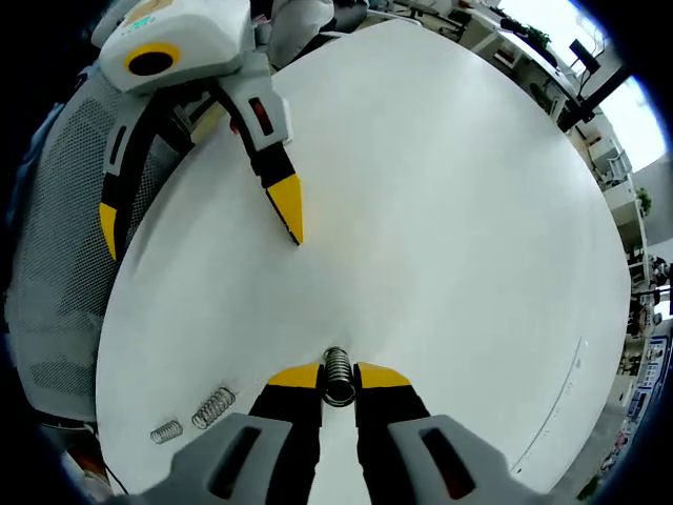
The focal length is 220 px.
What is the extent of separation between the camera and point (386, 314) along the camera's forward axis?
0.511 ft

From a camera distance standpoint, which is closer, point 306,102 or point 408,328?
point 408,328

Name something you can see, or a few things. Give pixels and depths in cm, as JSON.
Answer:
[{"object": "spring", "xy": [338, 370], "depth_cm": 10.3}]

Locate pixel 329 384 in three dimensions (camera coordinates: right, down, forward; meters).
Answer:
(-0.005, 0.056, 0.089)

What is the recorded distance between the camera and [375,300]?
157mm

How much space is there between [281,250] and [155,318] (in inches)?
5.19

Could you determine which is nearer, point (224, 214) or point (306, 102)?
point (224, 214)

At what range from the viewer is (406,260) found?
16.3cm

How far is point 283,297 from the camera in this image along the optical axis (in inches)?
5.97

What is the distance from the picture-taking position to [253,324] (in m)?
0.147

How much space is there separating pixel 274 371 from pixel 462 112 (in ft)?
1.103

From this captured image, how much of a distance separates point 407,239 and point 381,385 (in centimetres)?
11.4

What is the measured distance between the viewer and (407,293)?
15.9 centimetres

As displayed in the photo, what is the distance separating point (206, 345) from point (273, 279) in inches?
3.05

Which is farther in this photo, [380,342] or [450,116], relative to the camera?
[450,116]

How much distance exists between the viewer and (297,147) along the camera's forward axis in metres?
0.170

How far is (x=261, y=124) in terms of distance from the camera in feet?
0.341

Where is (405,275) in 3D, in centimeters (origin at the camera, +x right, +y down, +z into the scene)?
(4.9, 1.1, 16.1)
